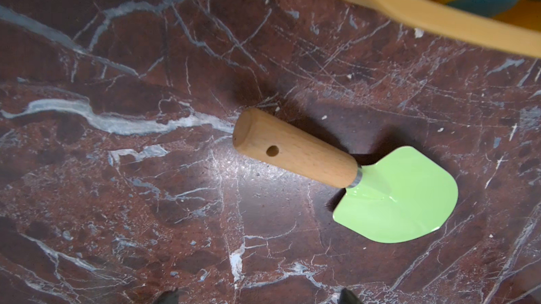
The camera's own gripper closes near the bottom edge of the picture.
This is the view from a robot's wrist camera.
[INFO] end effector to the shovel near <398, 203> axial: 8.6 centimeters.
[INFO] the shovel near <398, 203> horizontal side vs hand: Right.
